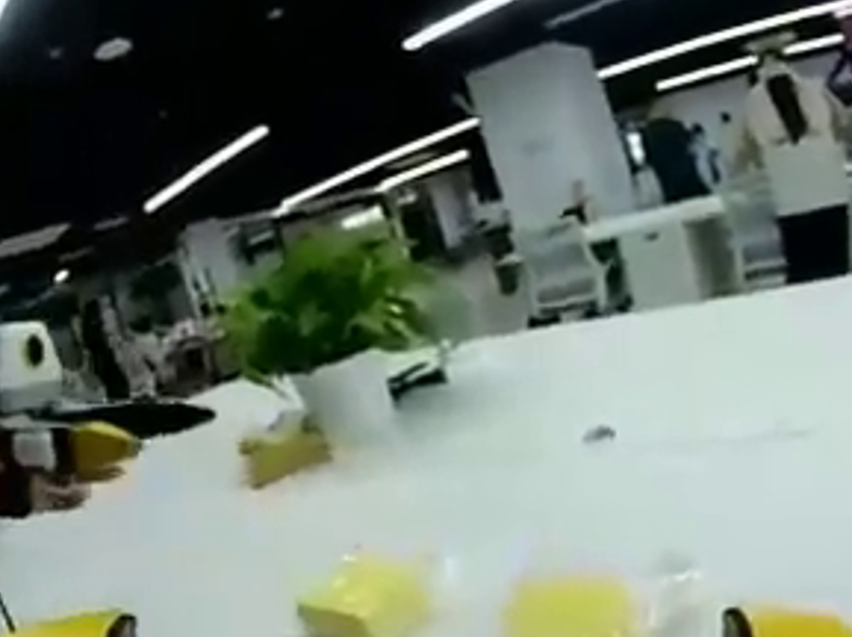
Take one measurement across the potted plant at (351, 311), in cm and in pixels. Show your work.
Actual span ≈ 27.0 cm
Edge pixels: (295, 385), (399, 249)
Span in the image = √((399 - 295)² + (385 - 249)²) = 171 px
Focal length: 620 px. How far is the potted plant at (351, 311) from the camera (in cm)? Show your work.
Depth = focal length × actual span / span in the image = 620 × 27.0 / 171 = 97.9 cm
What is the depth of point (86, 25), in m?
2.845
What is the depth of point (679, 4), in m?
5.076
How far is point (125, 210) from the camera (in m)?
5.028
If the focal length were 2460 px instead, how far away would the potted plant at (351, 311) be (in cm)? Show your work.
Depth = focal length × actual span / span in the image = 2460 × 27.0 / 171 = 388.4 cm
